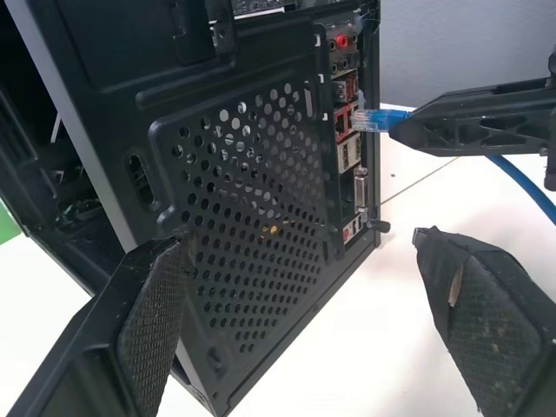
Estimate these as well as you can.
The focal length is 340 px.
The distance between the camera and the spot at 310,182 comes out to 20.8 centimeters.
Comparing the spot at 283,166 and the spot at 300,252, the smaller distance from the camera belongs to the spot at 283,166.
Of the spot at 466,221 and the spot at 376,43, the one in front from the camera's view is the spot at 376,43.
